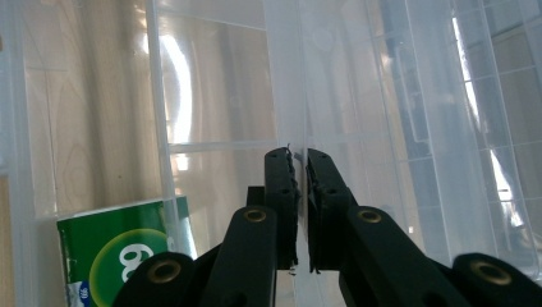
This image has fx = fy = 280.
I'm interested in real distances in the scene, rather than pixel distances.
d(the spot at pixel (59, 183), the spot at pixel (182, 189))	99 millimetres.
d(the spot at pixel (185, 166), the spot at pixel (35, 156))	120 millimetres.
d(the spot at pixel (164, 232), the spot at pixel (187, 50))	204 millimetres.
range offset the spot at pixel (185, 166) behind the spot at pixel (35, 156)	61 millimetres.
